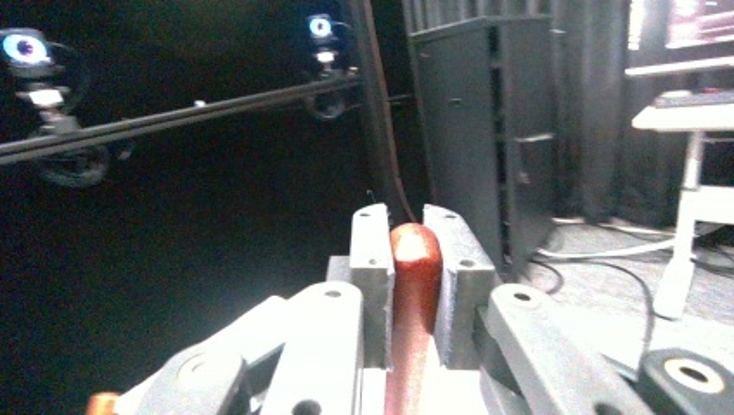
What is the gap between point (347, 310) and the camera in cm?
6.6

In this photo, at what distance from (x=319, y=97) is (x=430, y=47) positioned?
46.9 centimetres

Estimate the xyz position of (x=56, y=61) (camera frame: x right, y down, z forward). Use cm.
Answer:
(-69.6, -32.8, 83.9)

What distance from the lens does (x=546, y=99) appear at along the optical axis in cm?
171.6

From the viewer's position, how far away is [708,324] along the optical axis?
1.374 meters

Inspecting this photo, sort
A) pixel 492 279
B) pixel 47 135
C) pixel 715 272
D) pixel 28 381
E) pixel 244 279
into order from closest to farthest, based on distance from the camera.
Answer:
pixel 492 279 < pixel 47 135 < pixel 28 381 < pixel 244 279 < pixel 715 272

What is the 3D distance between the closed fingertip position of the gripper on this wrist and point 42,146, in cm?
101.7

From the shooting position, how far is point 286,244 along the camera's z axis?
1418 millimetres

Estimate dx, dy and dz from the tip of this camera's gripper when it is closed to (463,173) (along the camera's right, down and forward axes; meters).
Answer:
(0.391, -0.145, 1.445)

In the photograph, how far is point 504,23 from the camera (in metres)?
1.329

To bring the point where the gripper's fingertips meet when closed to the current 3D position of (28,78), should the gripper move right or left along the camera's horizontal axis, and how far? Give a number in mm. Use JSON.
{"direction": "left", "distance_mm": 716}

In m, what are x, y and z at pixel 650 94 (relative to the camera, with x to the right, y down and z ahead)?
(1.314, -0.525, 1.729)

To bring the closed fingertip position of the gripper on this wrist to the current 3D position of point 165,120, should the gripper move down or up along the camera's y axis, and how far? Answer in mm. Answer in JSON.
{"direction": "up", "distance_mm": 235}

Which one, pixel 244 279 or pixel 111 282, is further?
pixel 244 279

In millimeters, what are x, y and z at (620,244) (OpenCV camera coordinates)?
(1318, 194, 1937)

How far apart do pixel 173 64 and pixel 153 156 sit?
0.858ft

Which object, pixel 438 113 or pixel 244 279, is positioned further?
pixel 438 113

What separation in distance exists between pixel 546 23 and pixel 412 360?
6.335 feet

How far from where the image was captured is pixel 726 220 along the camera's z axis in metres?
1.503

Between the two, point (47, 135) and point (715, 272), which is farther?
point (715, 272)

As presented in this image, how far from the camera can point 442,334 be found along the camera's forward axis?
3.30 inches

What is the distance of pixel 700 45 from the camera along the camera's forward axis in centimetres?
149.2

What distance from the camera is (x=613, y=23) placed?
5.538 ft

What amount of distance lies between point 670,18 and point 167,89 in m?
1.907

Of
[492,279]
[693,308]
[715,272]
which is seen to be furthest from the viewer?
[715,272]

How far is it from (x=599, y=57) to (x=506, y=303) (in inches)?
84.39

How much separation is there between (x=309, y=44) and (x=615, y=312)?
5.196 feet
